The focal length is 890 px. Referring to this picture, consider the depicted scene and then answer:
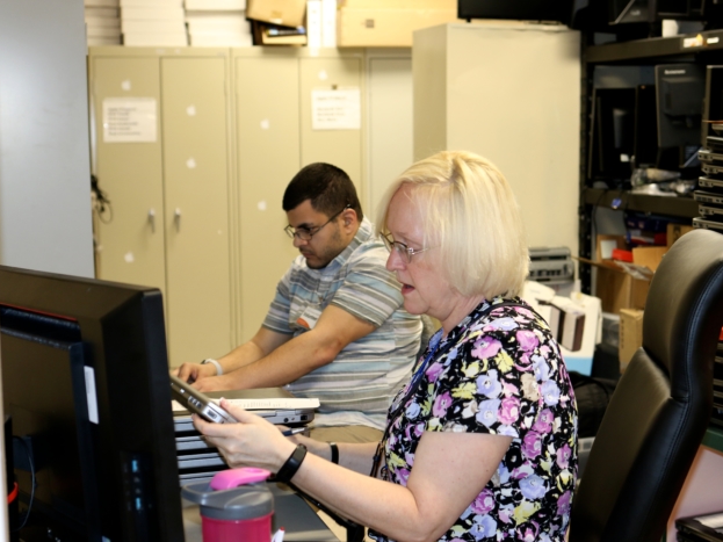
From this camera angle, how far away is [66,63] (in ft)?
6.37

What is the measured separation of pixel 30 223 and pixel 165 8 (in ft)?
9.55

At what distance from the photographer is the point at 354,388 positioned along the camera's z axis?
7.78ft

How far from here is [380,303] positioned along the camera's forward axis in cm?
233

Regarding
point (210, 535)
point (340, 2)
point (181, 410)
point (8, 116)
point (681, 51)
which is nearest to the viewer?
point (210, 535)

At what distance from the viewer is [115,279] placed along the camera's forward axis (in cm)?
467

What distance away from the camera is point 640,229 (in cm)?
349

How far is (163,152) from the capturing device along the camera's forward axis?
15.3ft

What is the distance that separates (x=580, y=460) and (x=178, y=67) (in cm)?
315

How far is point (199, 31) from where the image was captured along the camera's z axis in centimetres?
467

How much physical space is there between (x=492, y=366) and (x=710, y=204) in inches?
46.1

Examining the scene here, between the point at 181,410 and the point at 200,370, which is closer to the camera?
the point at 181,410

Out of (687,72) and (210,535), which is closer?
(210,535)

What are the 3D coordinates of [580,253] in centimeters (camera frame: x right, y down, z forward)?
(94, -7, 380)

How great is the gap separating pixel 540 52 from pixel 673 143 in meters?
0.78

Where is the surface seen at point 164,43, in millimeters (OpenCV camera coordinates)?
(-1018, -1174, 4626)

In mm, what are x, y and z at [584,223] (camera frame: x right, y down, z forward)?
(945, -202, 3766)

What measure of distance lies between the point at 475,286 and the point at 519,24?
2581 millimetres

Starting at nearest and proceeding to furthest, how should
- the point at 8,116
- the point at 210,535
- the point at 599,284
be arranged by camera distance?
1. the point at 210,535
2. the point at 8,116
3. the point at 599,284

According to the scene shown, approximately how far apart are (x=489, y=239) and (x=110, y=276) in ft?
12.1

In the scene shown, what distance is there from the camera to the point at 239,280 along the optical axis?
15.9 ft

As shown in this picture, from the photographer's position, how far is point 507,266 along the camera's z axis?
1347mm

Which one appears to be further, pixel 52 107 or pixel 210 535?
pixel 52 107
